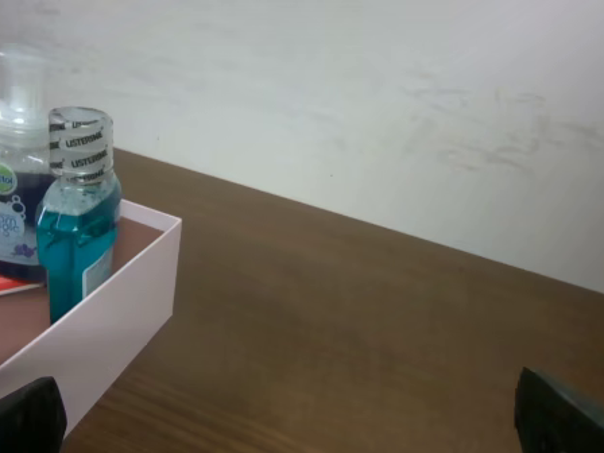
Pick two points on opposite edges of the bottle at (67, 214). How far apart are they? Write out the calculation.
Actual span ≈ 4.2 cm
Endpoints: (38, 212), (117, 219)
Span in pixels = √((117 - 38)² + (219 - 212)²) = 79 px
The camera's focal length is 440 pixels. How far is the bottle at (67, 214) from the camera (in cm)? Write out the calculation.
Depth = focal length · actual span / span in pixels = 440 · 4.2 / 79 = 23.4 cm
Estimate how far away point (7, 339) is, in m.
0.312
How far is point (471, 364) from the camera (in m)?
0.395
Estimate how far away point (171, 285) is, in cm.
34.9
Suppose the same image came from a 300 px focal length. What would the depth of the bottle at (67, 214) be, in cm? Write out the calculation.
Depth = focal length · actual span / span in pixels = 300 · 4.2 / 79 = 15.9 cm
